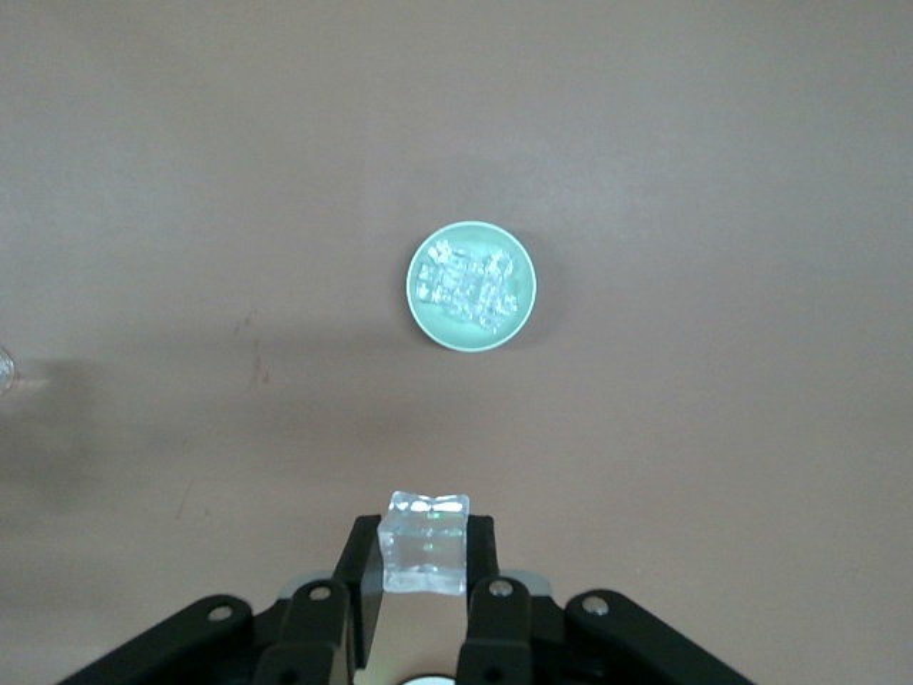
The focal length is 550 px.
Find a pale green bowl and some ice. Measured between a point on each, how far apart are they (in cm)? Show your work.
Pale green bowl: at (474, 236), depth ~ 59.4 cm
Ice: at (422, 528), depth ~ 15.1 cm
Difference in the image plane ~ 16.9 cm
Depth difference = 59.4 - 15.1 = 44.3 cm
Total distance = sqrt(difference in the image plane**2 + depth difference**2) = sqrt(16.9**2 + 44.3**2) = 47.4 cm
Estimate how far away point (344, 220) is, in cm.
61.8
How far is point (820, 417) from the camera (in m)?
0.646
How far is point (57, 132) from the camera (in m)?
0.607
